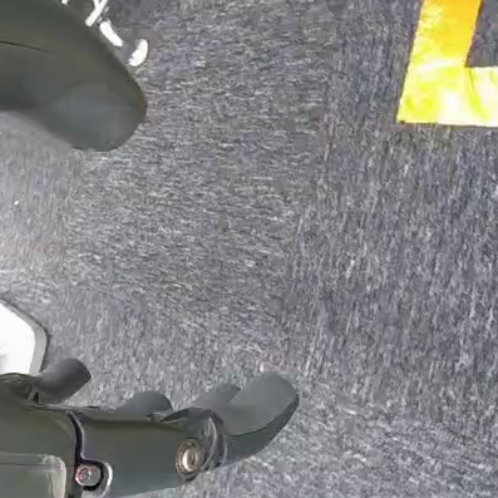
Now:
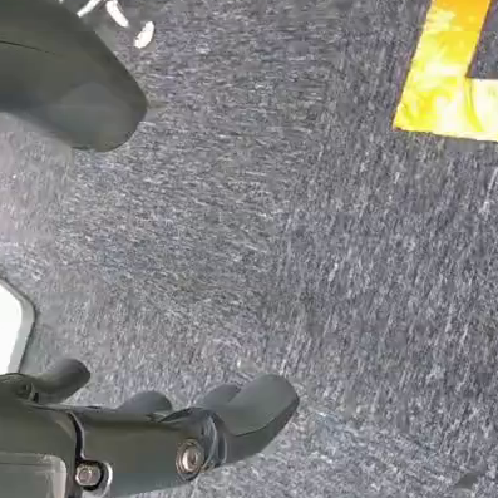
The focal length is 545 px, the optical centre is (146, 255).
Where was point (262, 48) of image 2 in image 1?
[259, 56]
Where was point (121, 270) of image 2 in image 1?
[132, 286]
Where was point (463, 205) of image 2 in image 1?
[475, 191]
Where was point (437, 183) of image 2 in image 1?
[447, 172]
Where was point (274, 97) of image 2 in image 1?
[274, 102]
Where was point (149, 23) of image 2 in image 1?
[143, 41]
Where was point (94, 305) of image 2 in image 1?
[107, 323]
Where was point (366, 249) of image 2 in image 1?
[382, 243]
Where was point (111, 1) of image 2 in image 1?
[104, 23]
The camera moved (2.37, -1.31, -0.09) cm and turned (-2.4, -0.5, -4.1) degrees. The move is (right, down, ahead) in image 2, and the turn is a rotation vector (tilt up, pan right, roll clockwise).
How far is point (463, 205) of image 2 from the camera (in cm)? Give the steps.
In image 1: (475, 191)
Lens distortion: small
Corrected for the turn = (475, 191) rotated by (2.4, 0.5, 4.1) degrees = (488, 192)
Disparity in x = 488 − 463 = 25 px
Pixels from centre = 488 − 146 = 342 px
Depth = (focal length × move right − pixels from centre × move ahead) ÷ disparity = (545 × 2.37 − 342 × (-0.09)) ÷ 25 = (1291.65 − (-30.78)) ÷ 25 = 1322.43 ÷ 25 = 52.9 cm
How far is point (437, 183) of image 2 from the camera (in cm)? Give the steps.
In image 1: (447, 172)
Lens distortion: small
Corrected for the turn = (447, 172) rotated by (2.4, 0.5, 4.1) degrees = (461, 170)
Disparity in x = 461 − 437 = 24 px
Pixels from centre = 461 − 146 = 315 px
Depth = (focal length × move right − pixels from centre × move ahead) ÷ disparity = (545 × 2.37 − 315 × (-0.09)) ÷ 24 = (1291.65 − (-28.35)) ÷ 24 = 1320 ÷ 24 = 55.0 cm
